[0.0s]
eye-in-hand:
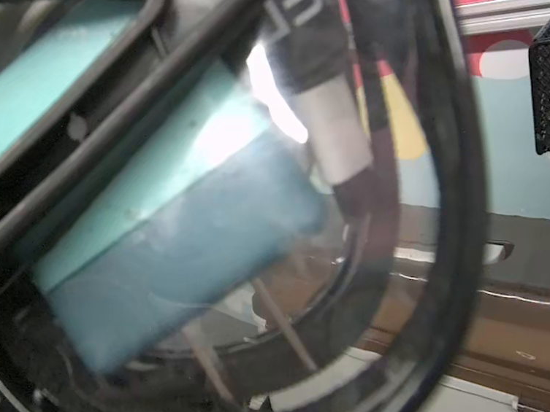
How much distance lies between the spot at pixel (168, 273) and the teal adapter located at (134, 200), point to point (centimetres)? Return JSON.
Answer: {"estimate_cm": 1}
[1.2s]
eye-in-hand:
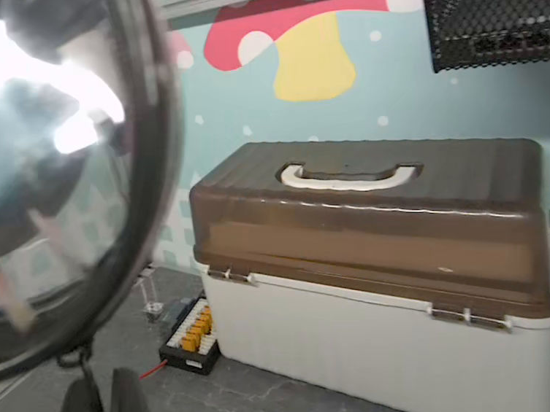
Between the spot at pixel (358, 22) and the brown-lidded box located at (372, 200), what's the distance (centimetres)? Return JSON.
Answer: {"estimate_cm": 23}
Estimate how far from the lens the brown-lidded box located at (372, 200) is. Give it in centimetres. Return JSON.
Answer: {"estimate_cm": 52}
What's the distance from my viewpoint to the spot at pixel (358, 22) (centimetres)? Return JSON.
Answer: {"estimate_cm": 63}
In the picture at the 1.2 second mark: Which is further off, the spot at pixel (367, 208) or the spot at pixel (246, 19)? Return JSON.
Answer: {"estimate": "spot at pixel (246, 19)"}
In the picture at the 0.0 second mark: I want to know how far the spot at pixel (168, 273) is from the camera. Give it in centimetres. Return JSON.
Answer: {"estimate_cm": 7}
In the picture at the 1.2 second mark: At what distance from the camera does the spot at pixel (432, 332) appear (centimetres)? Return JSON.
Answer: {"estimate_cm": 53}
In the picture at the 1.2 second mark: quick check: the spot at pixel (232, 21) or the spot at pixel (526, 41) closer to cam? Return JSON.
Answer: {"estimate": "spot at pixel (526, 41)"}
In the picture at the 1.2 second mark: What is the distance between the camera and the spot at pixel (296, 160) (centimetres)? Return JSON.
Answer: {"estimate_cm": 63}
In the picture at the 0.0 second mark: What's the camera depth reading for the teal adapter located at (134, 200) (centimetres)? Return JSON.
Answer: {"estimate_cm": 7}
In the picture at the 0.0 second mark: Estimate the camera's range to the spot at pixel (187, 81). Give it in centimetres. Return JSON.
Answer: {"estimate_cm": 6}
